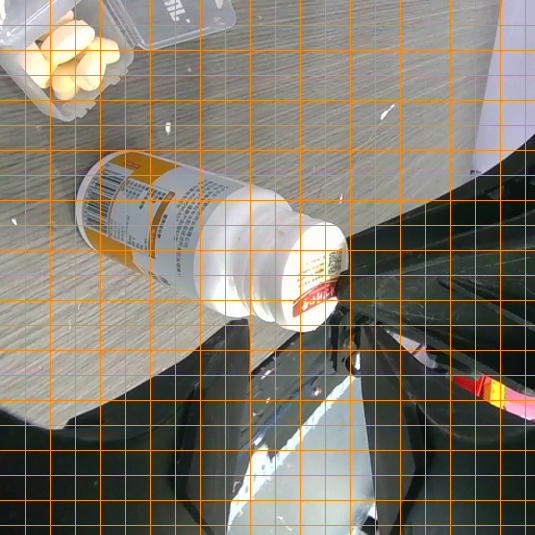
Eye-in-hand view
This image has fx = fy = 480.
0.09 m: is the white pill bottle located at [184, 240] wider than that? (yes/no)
no
